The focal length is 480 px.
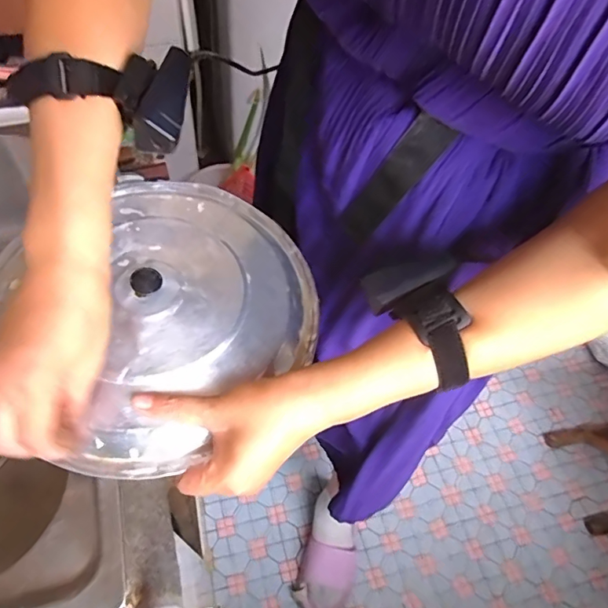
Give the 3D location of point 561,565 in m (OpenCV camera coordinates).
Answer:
(0.554, 0.571, 1.069)

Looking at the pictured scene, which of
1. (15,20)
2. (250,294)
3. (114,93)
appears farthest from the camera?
(15,20)

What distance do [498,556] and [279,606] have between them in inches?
19.52

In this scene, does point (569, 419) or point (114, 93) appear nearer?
point (114, 93)

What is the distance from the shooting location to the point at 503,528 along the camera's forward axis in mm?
1114

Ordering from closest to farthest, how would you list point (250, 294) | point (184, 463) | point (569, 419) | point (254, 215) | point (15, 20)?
point (184, 463) < point (250, 294) < point (254, 215) < point (15, 20) < point (569, 419)

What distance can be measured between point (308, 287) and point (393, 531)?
2.815 feet

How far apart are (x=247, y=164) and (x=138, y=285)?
3.149 ft

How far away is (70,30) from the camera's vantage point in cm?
31.1

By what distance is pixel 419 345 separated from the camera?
33.1cm

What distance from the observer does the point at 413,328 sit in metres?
0.338

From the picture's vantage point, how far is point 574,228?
0.321m

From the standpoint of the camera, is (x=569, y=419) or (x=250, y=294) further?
(x=569, y=419)

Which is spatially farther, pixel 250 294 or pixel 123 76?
pixel 250 294

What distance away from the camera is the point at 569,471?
1.195 m

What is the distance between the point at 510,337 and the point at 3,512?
0.617 meters

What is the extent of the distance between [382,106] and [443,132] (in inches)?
1.98

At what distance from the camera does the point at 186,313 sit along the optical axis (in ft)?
1.320

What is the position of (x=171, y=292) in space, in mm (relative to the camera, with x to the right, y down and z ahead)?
(-118, -10, 410)

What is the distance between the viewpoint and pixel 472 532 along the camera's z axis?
1.108 meters

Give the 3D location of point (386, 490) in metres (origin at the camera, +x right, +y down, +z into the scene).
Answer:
(0.124, 0.286, 0.732)

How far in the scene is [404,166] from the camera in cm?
38.8

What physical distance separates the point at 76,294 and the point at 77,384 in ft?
0.203
